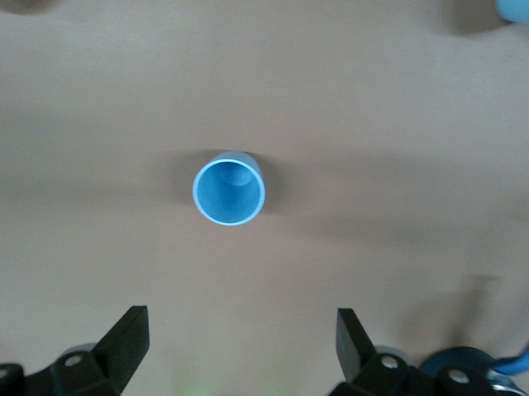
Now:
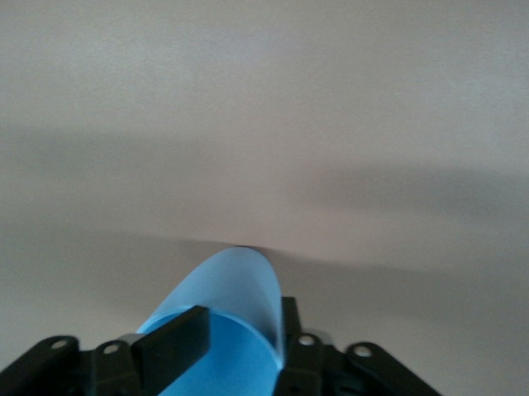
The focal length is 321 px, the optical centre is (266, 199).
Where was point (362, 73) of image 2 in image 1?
[303, 57]
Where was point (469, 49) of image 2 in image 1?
[354, 47]
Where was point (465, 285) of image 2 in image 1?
[356, 171]
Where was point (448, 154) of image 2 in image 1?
[346, 100]
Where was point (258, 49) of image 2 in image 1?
[249, 41]
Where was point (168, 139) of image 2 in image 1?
[197, 90]
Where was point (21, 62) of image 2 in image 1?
[110, 42]
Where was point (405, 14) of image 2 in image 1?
[324, 27]
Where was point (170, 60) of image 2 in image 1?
[200, 45]
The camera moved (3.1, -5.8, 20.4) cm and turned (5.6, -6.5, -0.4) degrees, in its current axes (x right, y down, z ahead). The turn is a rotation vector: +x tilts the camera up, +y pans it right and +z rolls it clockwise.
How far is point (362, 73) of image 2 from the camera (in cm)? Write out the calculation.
Match in image 1: (303, 57)
Lens distortion: small
Corrected for the turn = (303, 57) rotated by (-5.6, 6.5, 0.4) degrees = (339, 91)
Shift in x = 339 - 362 = -23 px
Pixels from centre = 339 - 266 = 73 px
Depth = (focal length × move right - pixels from centre × move ahead) / shift = (321 × 3.1 - 73 × 20.4) / (-23) = (995.1 - 1489.2) / (-23) = -494.1 / (-23) = 21.5 cm
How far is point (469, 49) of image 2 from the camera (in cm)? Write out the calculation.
Match in image 1: (354, 47)
Lens distortion: small
Corrected for the turn = (354, 47) rotated by (-5.6, 6.5, 0.4) degrees = (391, 80)
Shift in x = 391 - 469 = -78 px
Pixels from centre = 391 - 266 = 125 px
Depth = (focal length × move right - pixels from centre × move ahead) / shift = (321 × 3.1 - 125 × 20.4) / (-78) = (995.1 - 2550) / (-78) = -1554.9 / (-78) = 19.9 cm
